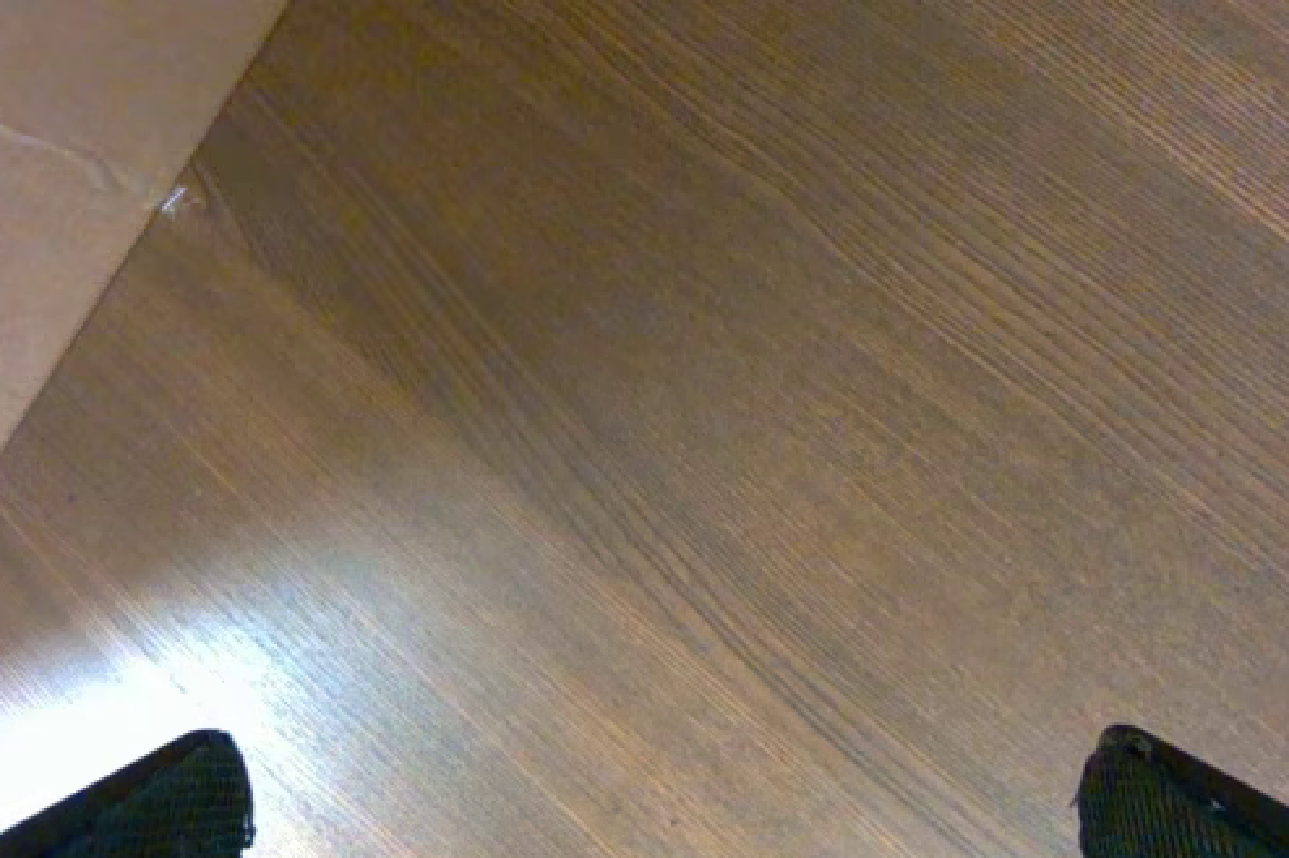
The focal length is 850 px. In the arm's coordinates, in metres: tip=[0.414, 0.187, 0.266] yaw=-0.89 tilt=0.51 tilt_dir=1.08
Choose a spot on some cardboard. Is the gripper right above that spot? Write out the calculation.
Cardboard: at (24, 105)
Spot straight below the gripper: (810, 558)
Gap right in the image ≈ -0.331 m
Gap up in the image ≈ 0.192 m
Image right, in the arm's axes = (cos(yaw), sin(yaw)) = (cos(-0.89), sin(-0.89)) = (0.629, -0.777)
Image up, in the arm's axes = (-sin(yaw), cos(yaw)) = (0.777, 0.629)
Move = gap right × image right + gap up × image up = -0.331 × (0.629, -0.777) + 0.192 × (0.777, 0.629) = (-0.059, 0.378) m
Goal = tip + move = (0.414, 0.187) + (-0.059, 0.378) = (0.355, 0.565) m
Distance to move = √((-0.059)² + 0.378²) = 0.383 m
Lined up (within 0.02 m)? 0.383 ≥ 0.02, so no
